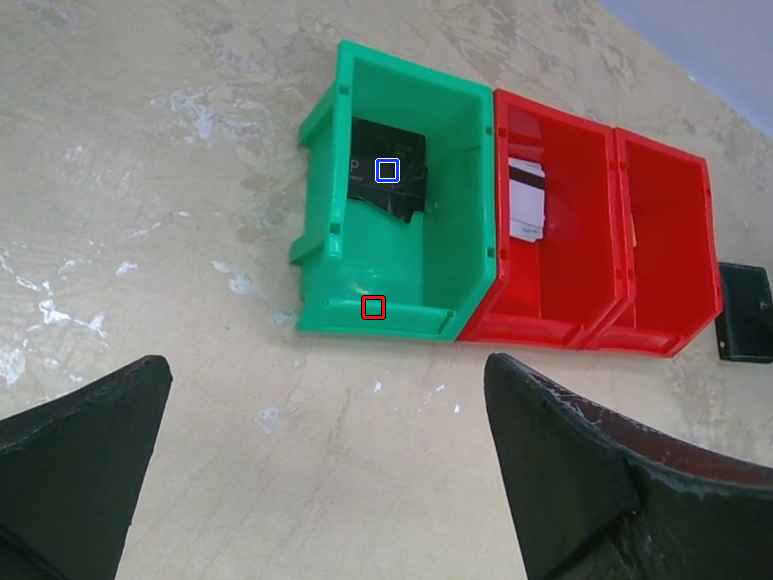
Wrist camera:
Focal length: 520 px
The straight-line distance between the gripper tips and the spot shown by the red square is 8 inches.
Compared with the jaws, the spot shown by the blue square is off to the right.
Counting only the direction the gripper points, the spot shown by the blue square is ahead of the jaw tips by 10 inches.
